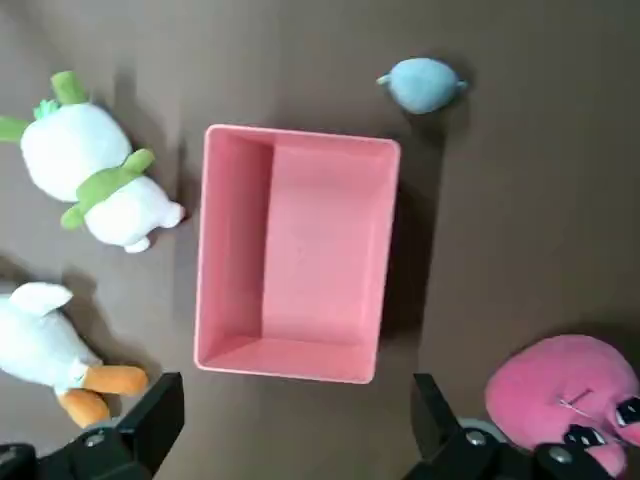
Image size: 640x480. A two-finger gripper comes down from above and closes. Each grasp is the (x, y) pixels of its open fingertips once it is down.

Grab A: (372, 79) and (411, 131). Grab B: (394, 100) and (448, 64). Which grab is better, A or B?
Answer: B

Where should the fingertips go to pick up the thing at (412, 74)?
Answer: [[408, 55], [432, 117]]

